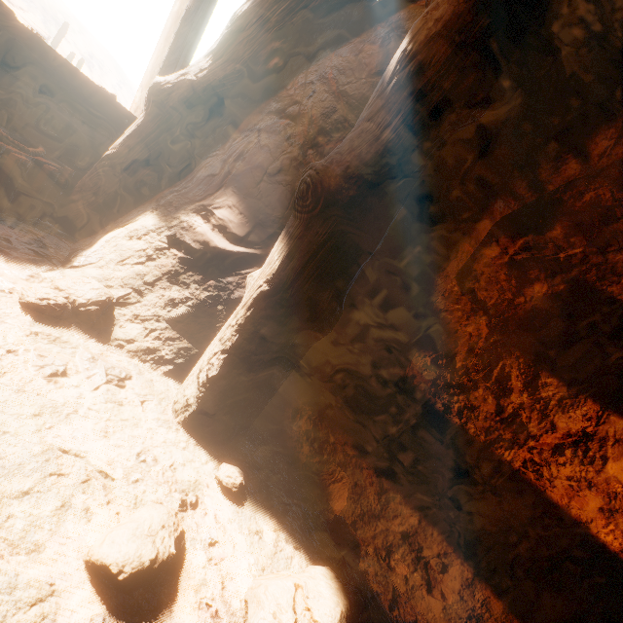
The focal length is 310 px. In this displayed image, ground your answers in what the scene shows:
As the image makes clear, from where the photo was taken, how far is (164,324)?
1.78 meters

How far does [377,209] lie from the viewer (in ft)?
4.49

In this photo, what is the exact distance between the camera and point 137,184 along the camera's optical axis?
2316 mm

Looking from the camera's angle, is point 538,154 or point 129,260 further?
point 129,260

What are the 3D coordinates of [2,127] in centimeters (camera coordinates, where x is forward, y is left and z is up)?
(206, 204, 122)

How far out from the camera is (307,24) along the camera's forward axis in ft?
6.27

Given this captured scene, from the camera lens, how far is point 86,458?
1.06 meters

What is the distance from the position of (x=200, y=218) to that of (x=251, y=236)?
36cm

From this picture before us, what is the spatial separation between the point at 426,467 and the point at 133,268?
1.96 m

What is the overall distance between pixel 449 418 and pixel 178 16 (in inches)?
144

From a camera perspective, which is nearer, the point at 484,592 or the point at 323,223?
the point at 323,223

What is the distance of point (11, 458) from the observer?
3.02 feet

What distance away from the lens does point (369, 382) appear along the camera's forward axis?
167 centimetres

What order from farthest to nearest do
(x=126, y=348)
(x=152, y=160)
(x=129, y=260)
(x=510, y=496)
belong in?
(x=152, y=160)
(x=129, y=260)
(x=126, y=348)
(x=510, y=496)

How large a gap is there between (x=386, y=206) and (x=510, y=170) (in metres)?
0.71

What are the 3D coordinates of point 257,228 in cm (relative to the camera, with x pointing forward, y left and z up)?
(188, 33, 50)

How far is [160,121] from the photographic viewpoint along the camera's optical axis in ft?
7.02

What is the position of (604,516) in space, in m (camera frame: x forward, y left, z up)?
(1.32, -1.24, -0.87)

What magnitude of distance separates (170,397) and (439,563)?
5.06ft

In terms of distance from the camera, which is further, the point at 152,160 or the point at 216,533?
the point at 152,160

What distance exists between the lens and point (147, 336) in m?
1.72

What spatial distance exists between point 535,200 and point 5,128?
10.7ft

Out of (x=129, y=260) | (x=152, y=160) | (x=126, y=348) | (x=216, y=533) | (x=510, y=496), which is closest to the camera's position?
(x=216, y=533)
